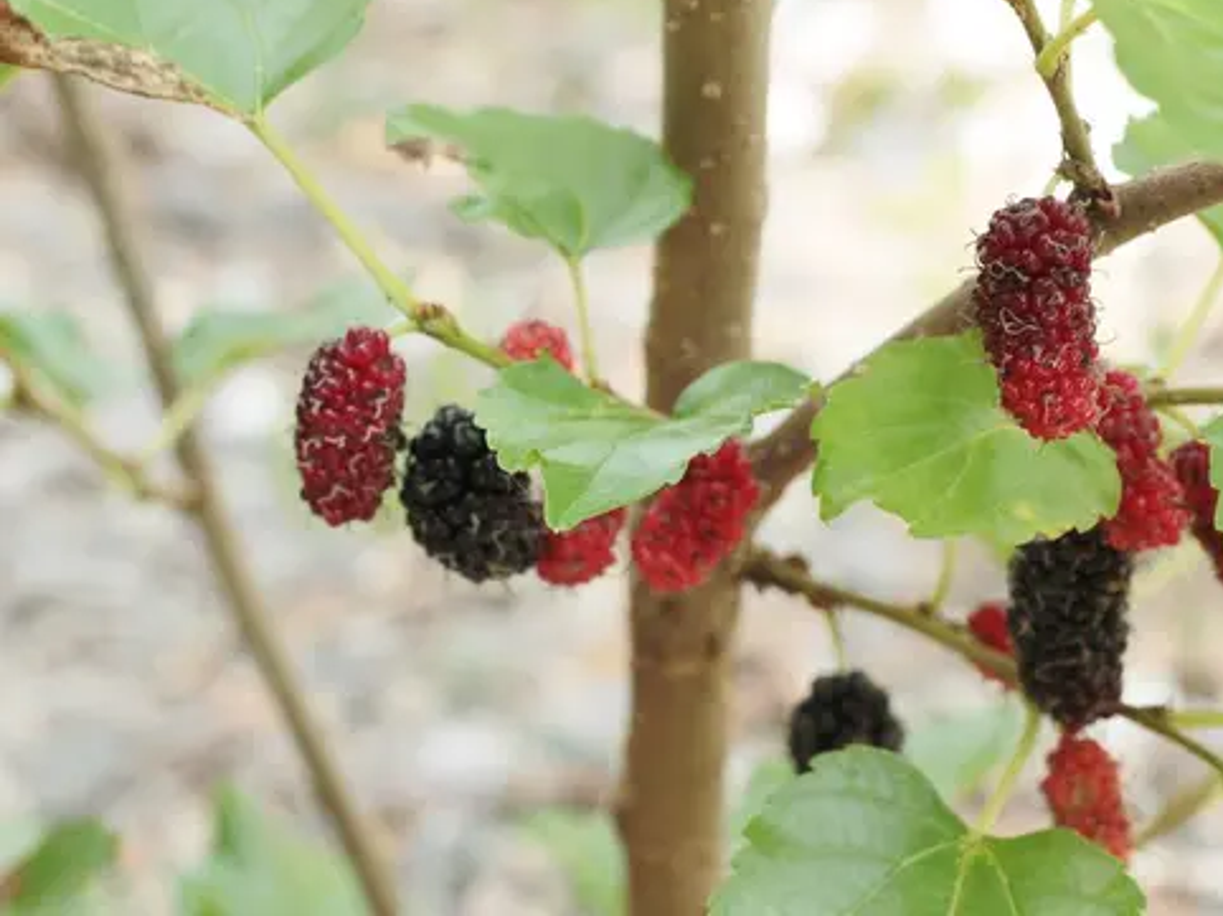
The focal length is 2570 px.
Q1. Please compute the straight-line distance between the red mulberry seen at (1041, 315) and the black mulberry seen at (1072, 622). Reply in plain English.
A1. Close to 1.9 inches.

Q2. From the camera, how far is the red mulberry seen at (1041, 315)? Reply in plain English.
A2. Depth: 10.5 inches.

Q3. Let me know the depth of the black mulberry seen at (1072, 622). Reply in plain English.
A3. Estimated at 11.8 inches.

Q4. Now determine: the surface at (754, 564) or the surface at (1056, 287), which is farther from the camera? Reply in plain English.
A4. The surface at (754, 564) is further.

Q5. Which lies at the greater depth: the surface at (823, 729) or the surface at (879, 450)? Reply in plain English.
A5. The surface at (823, 729).

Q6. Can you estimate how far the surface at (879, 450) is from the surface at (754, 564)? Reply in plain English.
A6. 2.6 inches

